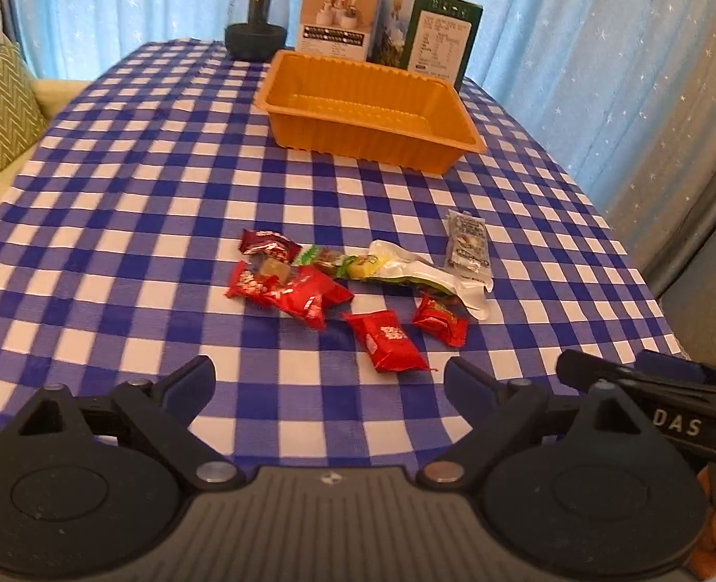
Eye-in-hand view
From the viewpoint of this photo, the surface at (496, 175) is 51.0cm away.
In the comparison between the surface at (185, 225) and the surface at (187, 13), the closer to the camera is the surface at (185, 225).
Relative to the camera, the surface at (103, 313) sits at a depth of 25.1cm.
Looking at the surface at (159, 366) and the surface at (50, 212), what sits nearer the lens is the surface at (159, 366).
